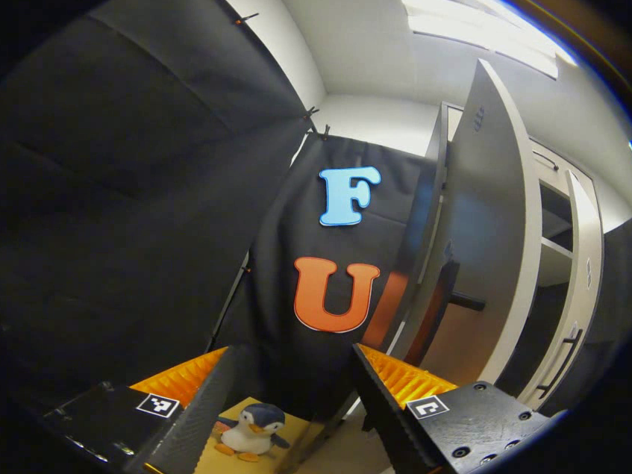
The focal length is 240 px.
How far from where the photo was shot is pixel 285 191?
1.078 m

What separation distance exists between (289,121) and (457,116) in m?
0.756

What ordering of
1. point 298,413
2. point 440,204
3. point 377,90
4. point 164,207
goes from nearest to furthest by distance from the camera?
point 440,204
point 164,207
point 298,413
point 377,90

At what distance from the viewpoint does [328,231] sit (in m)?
0.995

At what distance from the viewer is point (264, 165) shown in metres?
0.926

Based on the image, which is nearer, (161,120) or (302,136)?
(161,120)

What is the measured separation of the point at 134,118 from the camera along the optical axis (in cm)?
37.0

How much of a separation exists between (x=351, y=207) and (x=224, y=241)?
55.2cm

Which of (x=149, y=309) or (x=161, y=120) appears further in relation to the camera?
(x=149, y=309)

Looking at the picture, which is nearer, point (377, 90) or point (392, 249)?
point (392, 249)

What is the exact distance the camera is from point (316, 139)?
120.2 centimetres

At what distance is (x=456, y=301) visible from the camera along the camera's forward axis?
0.158 m

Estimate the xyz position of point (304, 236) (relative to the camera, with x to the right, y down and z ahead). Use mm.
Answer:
(-50, -4, 1000)

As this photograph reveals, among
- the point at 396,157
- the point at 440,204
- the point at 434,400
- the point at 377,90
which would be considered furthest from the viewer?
the point at 377,90

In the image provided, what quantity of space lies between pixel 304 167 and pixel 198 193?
602 millimetres

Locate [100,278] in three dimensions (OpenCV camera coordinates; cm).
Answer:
(-53.8, 11.1, 40.5)

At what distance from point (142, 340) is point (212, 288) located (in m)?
0.358

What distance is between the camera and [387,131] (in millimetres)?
1884

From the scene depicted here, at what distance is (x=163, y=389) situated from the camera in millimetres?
72

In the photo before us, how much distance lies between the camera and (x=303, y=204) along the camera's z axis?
105.1 centimetres

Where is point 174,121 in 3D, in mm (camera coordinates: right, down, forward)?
(-365, -354, 480)

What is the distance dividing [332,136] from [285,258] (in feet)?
2.668

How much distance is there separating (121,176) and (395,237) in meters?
0.970
